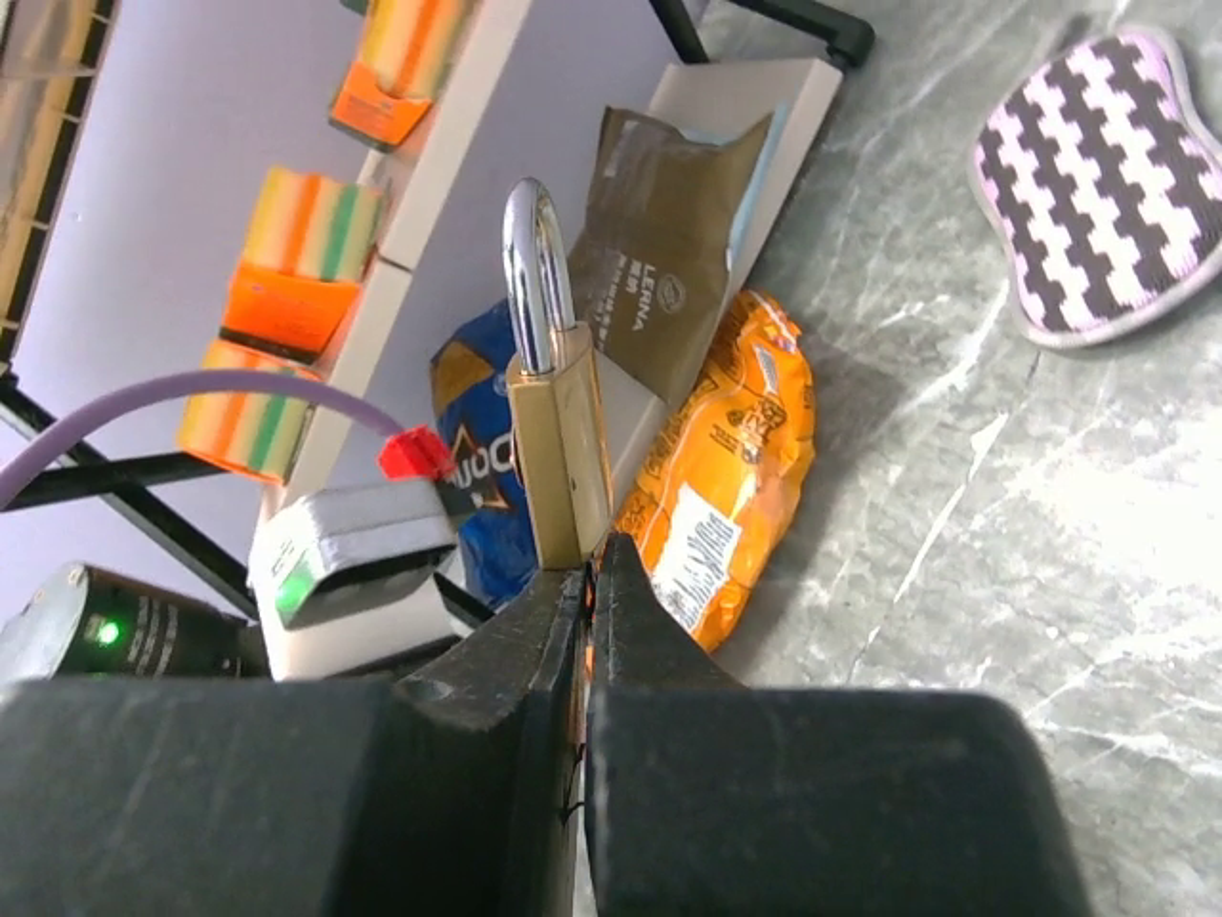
Operator: What distance separates the orange bag seen at (707, 514) from the camera? [cm] Leave out the unit.
Robot: 42.4
Operator: Check the length of the brass padlock seen at (548, 377). [cm] Leave out the unit.
Robot: 6.0
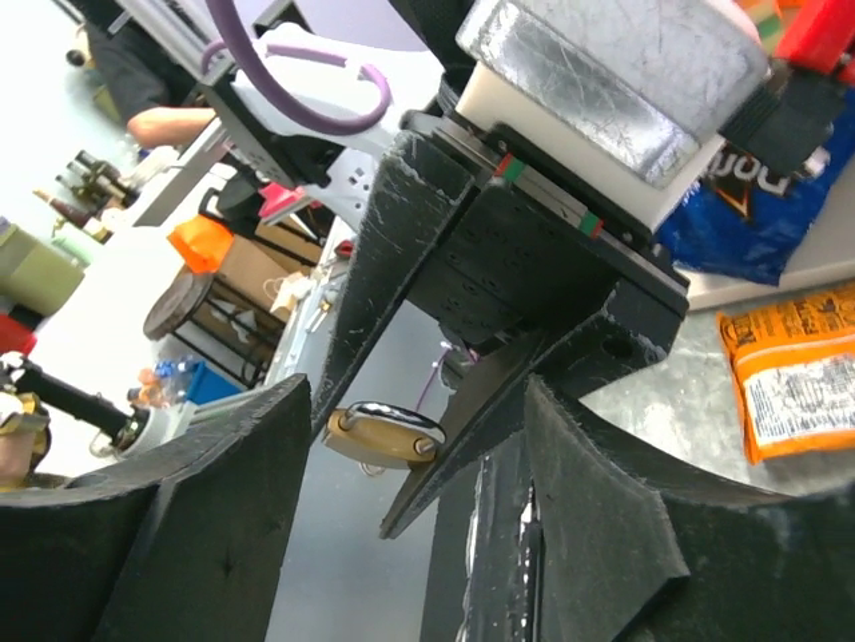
Operator: What distance separates the brass padlock seen at (384, 435) from the camera? [cm] Leave out the unit.
Robot: 17.4
